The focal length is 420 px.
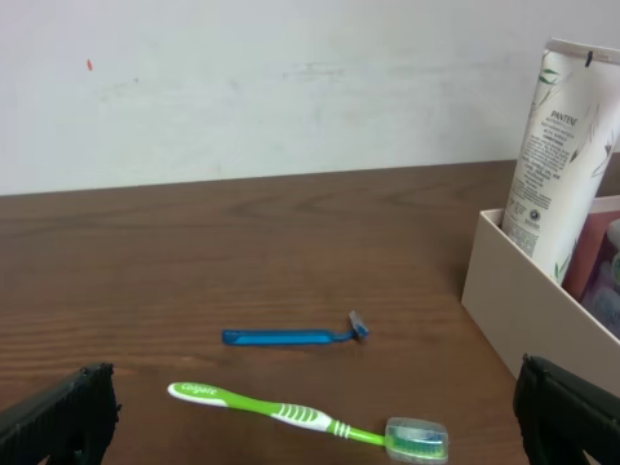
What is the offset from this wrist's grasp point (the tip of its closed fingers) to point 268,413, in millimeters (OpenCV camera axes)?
(-26, 85, 178)

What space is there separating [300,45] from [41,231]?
38.9 cm

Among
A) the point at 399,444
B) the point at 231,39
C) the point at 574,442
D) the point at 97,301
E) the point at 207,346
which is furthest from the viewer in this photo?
the point at 231,39

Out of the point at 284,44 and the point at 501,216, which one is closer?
the point at 501,216

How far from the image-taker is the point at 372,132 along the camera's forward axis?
595 millimetres

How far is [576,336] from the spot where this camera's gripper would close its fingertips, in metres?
0.20

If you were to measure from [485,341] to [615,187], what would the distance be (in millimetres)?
380

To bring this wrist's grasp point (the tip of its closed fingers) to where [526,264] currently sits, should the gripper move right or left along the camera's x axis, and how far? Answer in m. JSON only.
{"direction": "right", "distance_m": 0.141}

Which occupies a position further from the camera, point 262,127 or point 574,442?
point 262,127

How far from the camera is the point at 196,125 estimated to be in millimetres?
562

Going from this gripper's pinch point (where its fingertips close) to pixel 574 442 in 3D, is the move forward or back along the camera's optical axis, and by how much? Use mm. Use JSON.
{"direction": "back", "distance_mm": 27}

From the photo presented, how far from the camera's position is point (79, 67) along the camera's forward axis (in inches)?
20.05

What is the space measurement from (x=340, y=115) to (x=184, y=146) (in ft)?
0.72

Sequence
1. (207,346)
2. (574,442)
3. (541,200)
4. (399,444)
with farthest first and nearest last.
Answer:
(207,346), (541,200), (399,444), (574,442)

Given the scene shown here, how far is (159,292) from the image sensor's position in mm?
394

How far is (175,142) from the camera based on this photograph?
1.875ft

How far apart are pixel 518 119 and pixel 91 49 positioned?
58.1cm

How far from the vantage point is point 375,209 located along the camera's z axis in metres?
0.52

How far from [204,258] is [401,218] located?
231mm

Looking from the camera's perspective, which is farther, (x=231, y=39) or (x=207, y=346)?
(x=231, y=39)

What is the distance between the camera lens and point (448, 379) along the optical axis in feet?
0.99

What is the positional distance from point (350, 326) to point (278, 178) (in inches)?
12.25

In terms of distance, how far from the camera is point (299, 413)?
270mm

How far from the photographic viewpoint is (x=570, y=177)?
0.26m

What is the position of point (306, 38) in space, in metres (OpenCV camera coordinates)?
(-0.004, -0.242, 0.521)

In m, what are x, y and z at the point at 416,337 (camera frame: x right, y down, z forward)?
(0.085, 0.084, 0.337)

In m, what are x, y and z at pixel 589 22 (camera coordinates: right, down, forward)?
(0.367, -0.275, 0.548)
